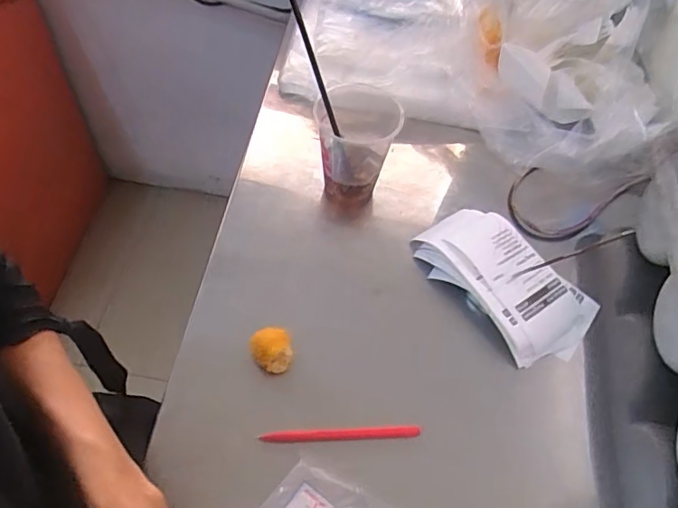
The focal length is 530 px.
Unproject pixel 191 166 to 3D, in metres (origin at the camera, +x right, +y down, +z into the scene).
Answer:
(-0.458, -0.271, 1.650)

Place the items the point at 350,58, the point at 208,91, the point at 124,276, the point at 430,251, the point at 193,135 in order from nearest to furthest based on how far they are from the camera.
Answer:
the point at 430,251 < the point at 350,58 < the point at 208,91 < the point at 193,135 < the point at 124,276

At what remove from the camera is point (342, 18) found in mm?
751

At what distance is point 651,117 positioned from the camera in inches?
25.58

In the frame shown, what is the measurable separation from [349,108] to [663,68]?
0.382 meters

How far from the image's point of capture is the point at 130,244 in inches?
68.96

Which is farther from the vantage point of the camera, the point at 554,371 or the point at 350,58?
the point at 350,58

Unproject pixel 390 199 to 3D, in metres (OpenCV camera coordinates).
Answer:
(0.058, -0.062, 0.606)

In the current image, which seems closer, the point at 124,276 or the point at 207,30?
the point at 207,30

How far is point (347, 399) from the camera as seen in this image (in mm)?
496

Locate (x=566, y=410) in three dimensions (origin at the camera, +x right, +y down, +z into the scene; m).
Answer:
(0.208, 0.143, 0.486)

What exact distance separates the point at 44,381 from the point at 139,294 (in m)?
1.495

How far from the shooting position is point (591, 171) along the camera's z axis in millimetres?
602

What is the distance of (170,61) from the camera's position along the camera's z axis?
1352mm

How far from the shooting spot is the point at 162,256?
5.735 feet

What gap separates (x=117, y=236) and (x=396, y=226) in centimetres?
140.5

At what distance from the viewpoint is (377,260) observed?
56.0 centimetres

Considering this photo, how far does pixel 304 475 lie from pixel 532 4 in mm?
563

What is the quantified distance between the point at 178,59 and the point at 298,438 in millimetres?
1154

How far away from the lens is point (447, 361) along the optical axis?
0.518 meters

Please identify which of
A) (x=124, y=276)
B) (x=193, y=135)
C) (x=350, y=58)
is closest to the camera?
(x=350, y=58)

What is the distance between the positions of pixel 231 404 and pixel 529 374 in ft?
0.915

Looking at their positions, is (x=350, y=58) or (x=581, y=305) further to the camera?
(x=350, y=58)
